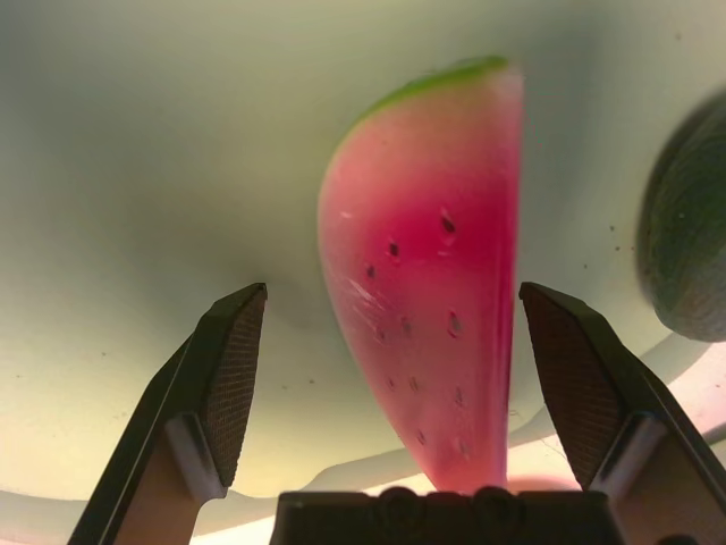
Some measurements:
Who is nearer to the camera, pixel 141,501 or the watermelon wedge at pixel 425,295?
pixel 141,501
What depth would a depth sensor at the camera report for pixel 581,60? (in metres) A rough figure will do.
0.13 m
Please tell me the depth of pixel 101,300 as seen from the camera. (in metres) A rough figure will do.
0.13 m
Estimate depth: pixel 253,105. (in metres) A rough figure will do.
0.11 m
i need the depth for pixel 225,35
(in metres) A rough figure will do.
0.11 m
